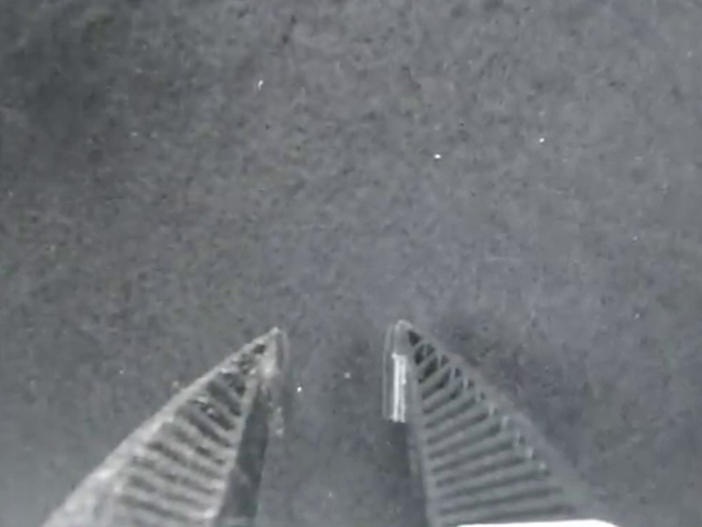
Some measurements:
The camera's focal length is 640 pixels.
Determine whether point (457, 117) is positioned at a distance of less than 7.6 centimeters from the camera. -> no
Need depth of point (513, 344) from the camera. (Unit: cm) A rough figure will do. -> 15 centimeters
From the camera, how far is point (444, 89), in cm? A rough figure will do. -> 15 centimeters
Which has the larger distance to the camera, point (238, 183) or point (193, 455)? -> point (238, 183)
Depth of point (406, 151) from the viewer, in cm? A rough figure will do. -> 15 centimeters
